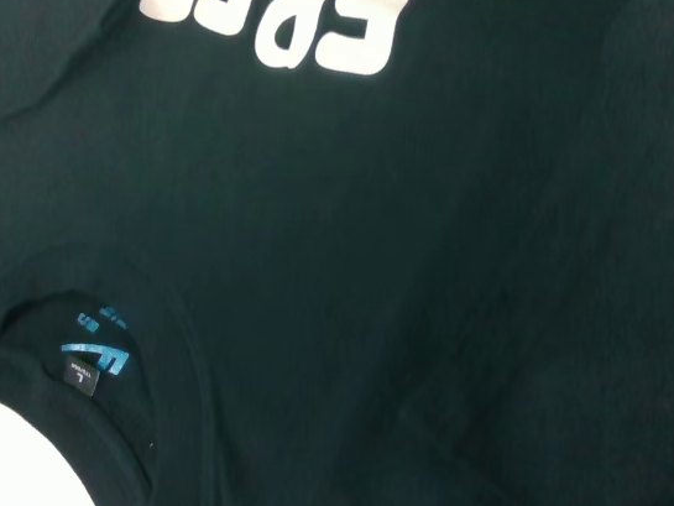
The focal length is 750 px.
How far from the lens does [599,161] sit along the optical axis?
222 mm

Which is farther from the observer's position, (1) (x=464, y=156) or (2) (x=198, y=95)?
(2) (x=198, y=95)

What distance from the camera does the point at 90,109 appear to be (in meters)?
0.370

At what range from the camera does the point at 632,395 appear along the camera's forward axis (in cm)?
20.3

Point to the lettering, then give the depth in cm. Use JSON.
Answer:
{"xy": [296, 16], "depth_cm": 30.7}

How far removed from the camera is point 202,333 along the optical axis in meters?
0.294

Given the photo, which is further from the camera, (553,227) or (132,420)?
(132,420)

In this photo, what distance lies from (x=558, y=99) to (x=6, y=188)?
0.288 m

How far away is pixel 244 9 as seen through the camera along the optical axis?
325 millimetres

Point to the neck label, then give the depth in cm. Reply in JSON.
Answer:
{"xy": [82, 375], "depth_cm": 32.3}

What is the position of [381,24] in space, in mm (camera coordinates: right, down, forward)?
(17, -85, 281)

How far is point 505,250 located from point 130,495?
6.83 inches

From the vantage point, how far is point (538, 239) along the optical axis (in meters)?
0.227

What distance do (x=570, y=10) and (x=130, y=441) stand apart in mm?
227

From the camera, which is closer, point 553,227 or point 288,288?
point 553,227

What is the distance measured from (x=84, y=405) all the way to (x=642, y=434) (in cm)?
22.3

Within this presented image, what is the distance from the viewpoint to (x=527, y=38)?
0.803 ft

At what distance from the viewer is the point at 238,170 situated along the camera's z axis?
1.003ft

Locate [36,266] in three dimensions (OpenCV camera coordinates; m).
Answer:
(-0.141, 0.007, 0.362)
